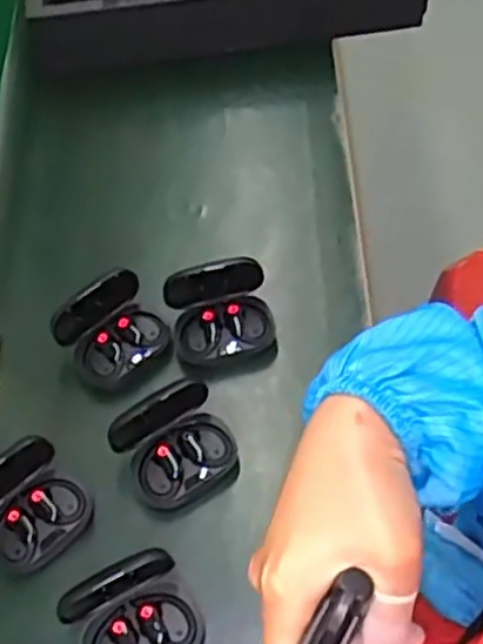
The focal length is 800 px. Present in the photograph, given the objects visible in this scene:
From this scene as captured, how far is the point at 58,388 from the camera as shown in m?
0.720

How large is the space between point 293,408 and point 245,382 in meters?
0.047

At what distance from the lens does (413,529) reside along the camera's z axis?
0.328m

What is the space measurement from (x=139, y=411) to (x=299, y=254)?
0.235 metres

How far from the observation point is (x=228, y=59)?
888 millimetres

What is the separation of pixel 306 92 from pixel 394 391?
58.0cm

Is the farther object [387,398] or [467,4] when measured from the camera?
[467,4]

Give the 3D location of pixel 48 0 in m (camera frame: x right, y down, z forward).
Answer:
(-0.208, -0.347, 0.856)

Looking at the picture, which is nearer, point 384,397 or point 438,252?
point 384,397

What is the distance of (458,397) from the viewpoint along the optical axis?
0.347m

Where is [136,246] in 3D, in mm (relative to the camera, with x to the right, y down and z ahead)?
(-105, -76, 801)

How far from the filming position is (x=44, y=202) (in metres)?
0.803

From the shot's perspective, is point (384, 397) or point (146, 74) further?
point (146, 74)

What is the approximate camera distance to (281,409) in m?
0.700

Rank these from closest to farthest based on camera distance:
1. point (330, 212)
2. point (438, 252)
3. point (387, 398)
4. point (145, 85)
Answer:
point (387, 398) → point (330, 212) → point (145, 85) → point (438, 252)

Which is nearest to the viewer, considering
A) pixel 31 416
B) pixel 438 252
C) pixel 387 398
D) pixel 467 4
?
pixel 387 398

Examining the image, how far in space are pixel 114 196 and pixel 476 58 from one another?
1.071 m

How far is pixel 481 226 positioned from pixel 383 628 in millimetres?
1743

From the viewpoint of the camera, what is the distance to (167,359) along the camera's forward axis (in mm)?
717

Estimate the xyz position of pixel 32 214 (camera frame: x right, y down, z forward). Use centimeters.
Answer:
(-20.9, -10.7, 79.5)

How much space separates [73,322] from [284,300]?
0.194 meters

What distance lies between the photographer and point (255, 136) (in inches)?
32.99

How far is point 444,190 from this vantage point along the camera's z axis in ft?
6.131
